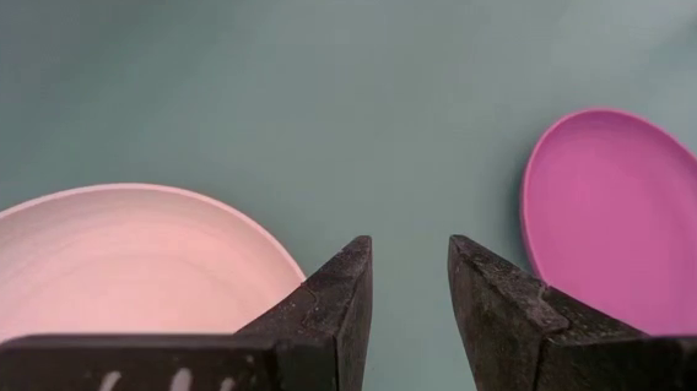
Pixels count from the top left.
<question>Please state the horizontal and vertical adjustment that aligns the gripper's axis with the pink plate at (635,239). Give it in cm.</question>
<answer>right: 18.3 cm, down: 8.1 cm</answer>
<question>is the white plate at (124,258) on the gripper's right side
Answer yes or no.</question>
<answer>no</answer>
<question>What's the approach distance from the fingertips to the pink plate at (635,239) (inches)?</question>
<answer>6.7 in</answer>
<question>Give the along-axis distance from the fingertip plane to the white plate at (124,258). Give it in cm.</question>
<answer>8.0 cm</answer>
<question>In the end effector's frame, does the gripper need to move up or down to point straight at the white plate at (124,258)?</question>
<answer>down</answer>
